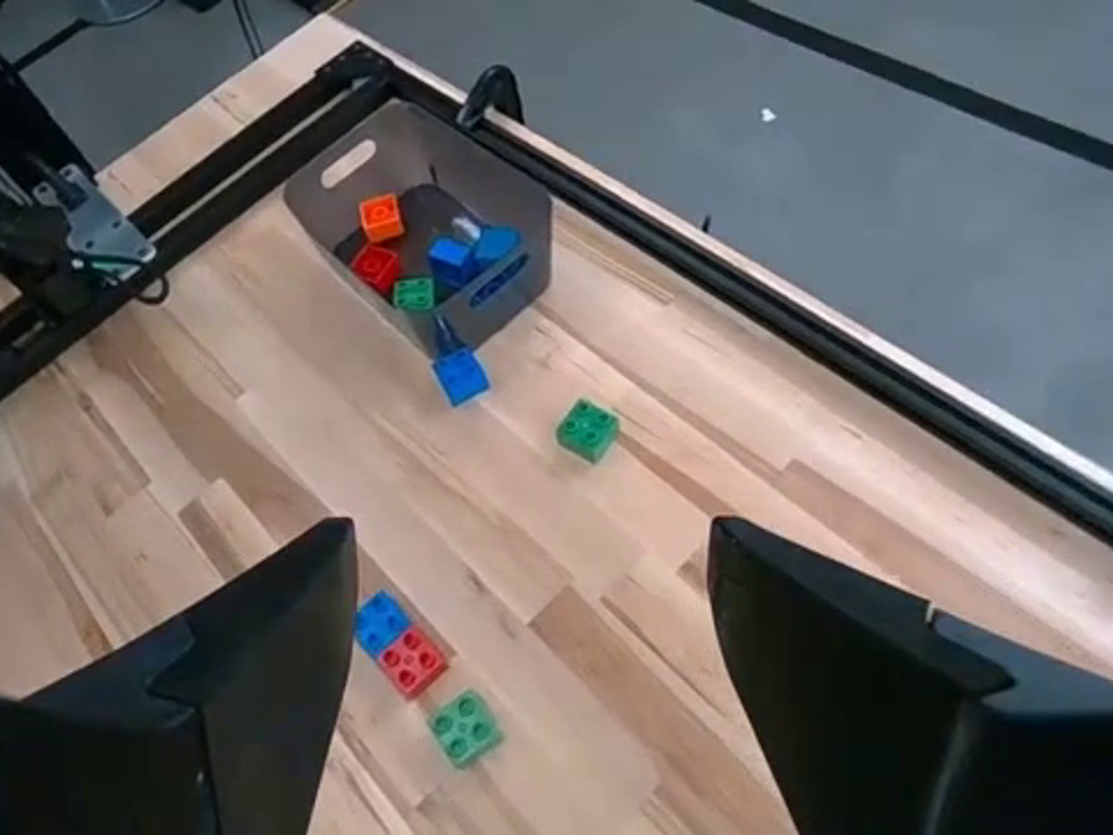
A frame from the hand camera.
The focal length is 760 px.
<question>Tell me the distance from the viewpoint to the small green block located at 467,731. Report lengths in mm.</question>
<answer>442 millimeters</answer>
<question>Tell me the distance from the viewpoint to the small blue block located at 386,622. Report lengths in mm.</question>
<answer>483 millimeters</answer>
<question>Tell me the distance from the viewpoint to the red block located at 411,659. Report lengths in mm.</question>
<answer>471 millimeters</answer>
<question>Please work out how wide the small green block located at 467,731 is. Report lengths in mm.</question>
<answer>33 millimeters</answer>
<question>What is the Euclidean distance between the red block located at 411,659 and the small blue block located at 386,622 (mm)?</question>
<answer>29 millimeters</answer>
